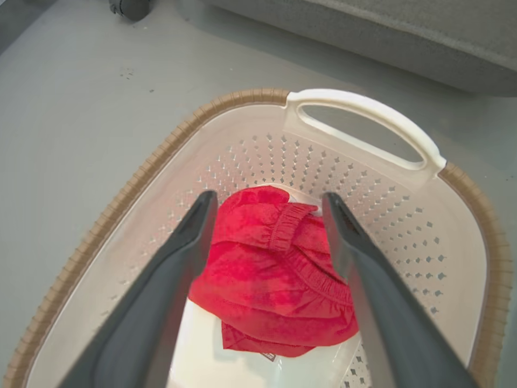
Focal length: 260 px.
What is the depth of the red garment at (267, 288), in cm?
25.1
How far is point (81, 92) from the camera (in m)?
0.41
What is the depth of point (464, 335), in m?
0.16
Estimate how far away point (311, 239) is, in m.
0.23
